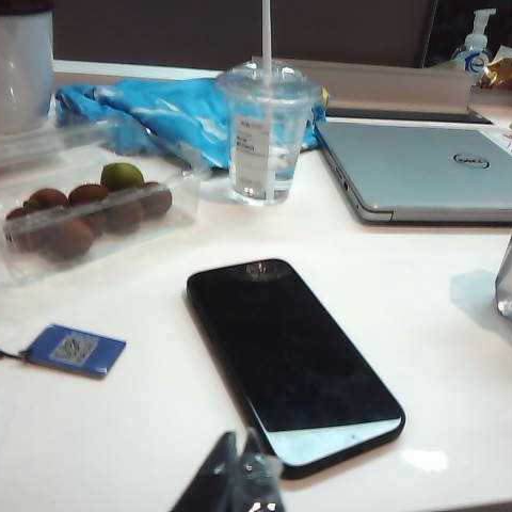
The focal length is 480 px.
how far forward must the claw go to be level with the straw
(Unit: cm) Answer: 41.7 cm.
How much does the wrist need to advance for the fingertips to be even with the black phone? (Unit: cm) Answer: 16.0 cm.
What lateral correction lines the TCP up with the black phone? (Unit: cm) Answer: Right: 1.2 cm.
